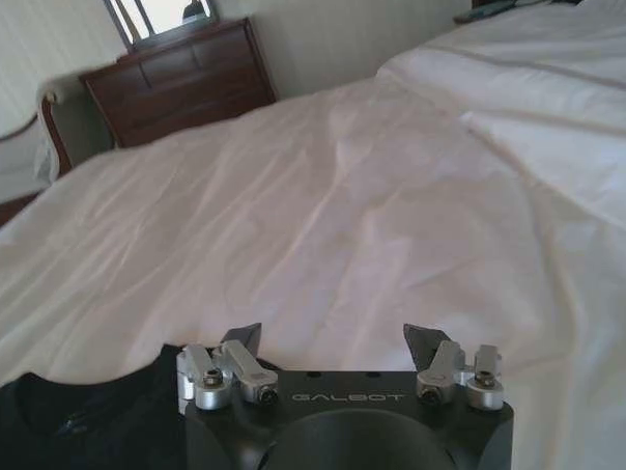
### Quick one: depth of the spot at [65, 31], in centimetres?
285.3 cm

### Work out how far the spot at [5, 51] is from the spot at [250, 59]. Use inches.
71.7 in

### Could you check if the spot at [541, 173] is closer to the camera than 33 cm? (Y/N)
N

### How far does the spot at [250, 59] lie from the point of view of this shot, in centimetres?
259.4 cm

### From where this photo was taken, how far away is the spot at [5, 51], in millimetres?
2896 mm

